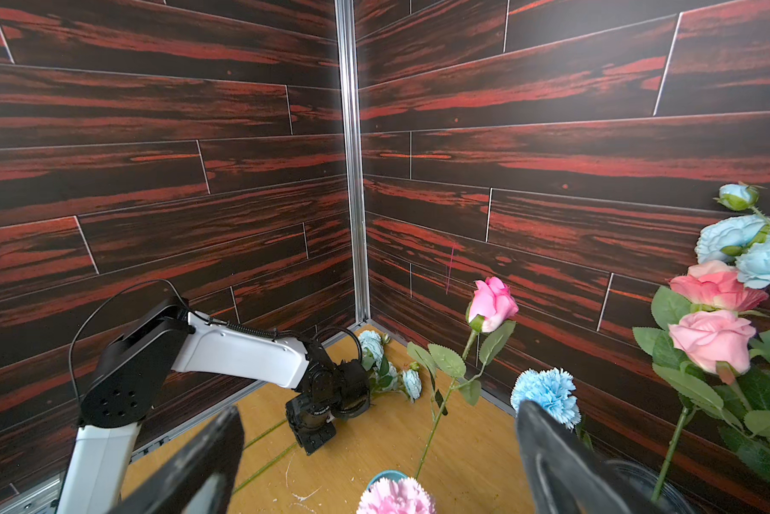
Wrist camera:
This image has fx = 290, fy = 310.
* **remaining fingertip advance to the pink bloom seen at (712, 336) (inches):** 5.9
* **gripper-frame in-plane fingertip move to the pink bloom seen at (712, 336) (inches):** right by 12.6 / down by 3.9
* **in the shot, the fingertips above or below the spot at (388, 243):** below
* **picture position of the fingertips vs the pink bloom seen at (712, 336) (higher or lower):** lower
